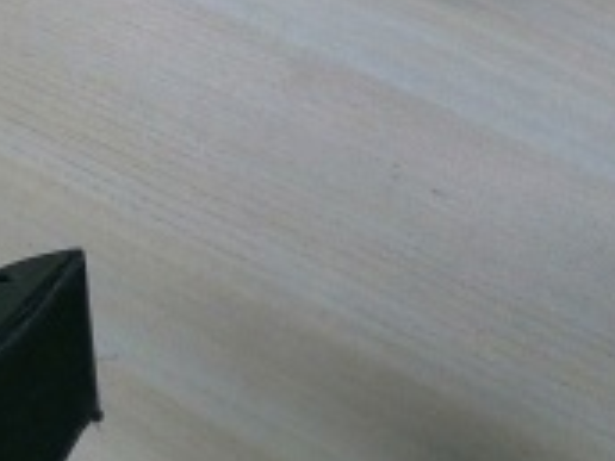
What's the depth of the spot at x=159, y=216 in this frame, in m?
Roughly 0.169 m

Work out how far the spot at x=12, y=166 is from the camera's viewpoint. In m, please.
Roughly 0.177 m

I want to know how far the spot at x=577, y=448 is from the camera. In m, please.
Roughly 0.145 m

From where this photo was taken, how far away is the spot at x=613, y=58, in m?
Roughly 0.168 m

